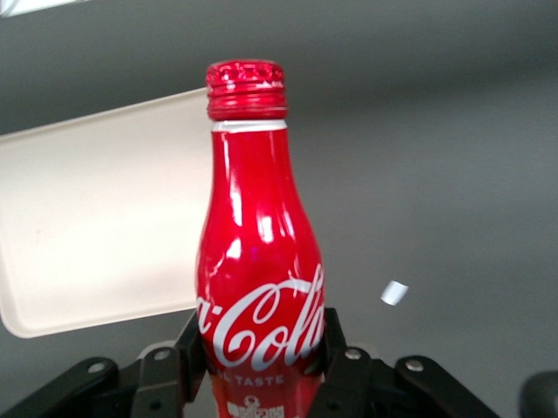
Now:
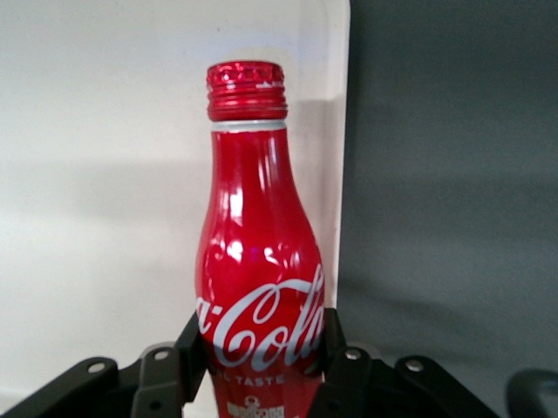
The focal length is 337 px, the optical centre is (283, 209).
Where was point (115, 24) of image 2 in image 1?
[149, 127]
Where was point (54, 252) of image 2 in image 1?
[134, 233]
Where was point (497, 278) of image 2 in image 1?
[329, 194]
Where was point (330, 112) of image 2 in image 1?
hidden
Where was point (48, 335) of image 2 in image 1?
[135, 277]
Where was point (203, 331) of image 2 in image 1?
on the gripper
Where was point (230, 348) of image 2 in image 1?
moved
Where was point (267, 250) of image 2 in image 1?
moved
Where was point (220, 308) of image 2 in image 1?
moved
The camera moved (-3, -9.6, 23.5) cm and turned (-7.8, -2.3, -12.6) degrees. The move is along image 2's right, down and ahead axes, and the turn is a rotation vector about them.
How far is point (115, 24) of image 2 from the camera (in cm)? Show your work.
Match in image 1: (149, 127)
Lens distortion: small
With the camera's turn undone = (149, 127) rotated by (7.8, 2.3, 12.6) degrees = (185, 51)
Disparity in x = 185 - 115 = 70 px
Pixels from centre = 185 - 283 = -98 px
Depth = (focal length * move right - pixels from centre * move ahead) / disparity = (337 * (-3) - (-98) * 23.5) / 70 = (-1011 - (-2303)) / 70 = 1292 / 70 = 18.5 cm
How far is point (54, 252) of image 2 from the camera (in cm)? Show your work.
Match in image 1: (134, 233)
Lens distortion: small
With the camera's turn undone = (134, 233) rotated by (7.8, 2.3, 12.6) degrees = (152, 156)
Disparity in x = 152 - 54 = 98 px
Pixels from centre = 152 - 283 = -131 px
Depth = (focal length * move right - pixels from centre * move ahead) / disparity = (337 * (-3) - (-131) * 23.5) / 98 = (-1011 - (-3078.5)) / 98 = 2067.5 / 98 = 21.1 cm
